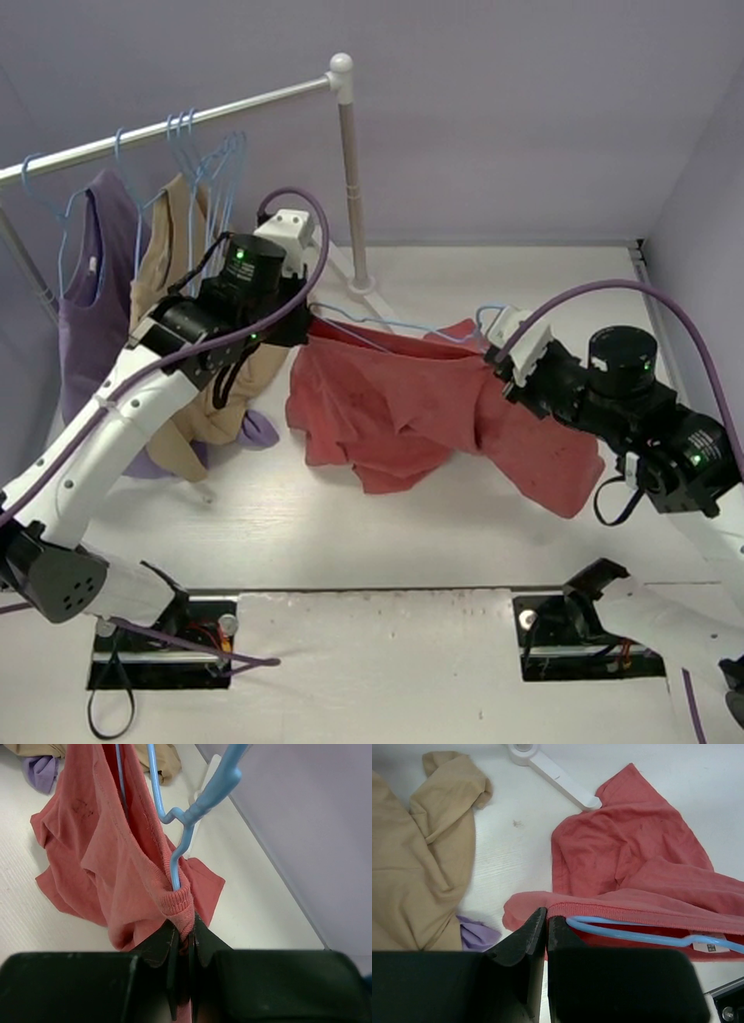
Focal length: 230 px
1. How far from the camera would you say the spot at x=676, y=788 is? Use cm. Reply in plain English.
From the viewpoint of this photo, the spot at x=676, y=788 is 48.6cm away.
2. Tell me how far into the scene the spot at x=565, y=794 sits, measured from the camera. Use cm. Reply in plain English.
Measured from the camera, the spot at x=565, y=794 is 44.6cm away.
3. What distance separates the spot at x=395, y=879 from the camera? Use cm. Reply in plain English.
The spot at x=395, y=879 appears at a camera distance of 32.3cm.
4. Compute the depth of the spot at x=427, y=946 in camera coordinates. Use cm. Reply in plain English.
The distance between the lens and the spot at x=427, y=946 is 35.7cm.
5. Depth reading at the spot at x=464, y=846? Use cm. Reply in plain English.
The range from the camera to the spot at x=464, y=846 is 40.6cm.
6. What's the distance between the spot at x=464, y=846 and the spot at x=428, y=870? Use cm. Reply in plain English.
The direct distance between the spot at x=464, y=846 and the spot at x=428, y=870 works out to 7.4cm.
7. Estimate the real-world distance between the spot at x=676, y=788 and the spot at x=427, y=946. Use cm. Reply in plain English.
The spot at x=676, y=788 and the spot at x=427, y=946 are 57.0cm apart.
